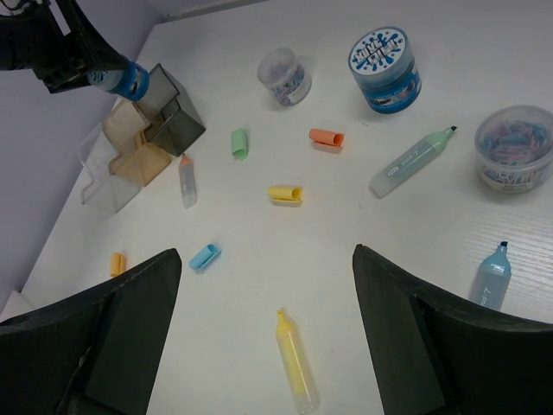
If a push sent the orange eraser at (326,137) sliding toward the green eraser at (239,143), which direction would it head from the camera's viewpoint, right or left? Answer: Left
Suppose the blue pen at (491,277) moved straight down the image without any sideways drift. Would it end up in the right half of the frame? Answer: Yes
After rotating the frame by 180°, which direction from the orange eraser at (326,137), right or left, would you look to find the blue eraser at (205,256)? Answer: Right
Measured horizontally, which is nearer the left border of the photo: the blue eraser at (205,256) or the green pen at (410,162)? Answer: The blue eraser
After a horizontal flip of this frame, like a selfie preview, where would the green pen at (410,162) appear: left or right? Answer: Left
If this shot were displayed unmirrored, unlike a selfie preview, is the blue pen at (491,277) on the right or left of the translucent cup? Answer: Right
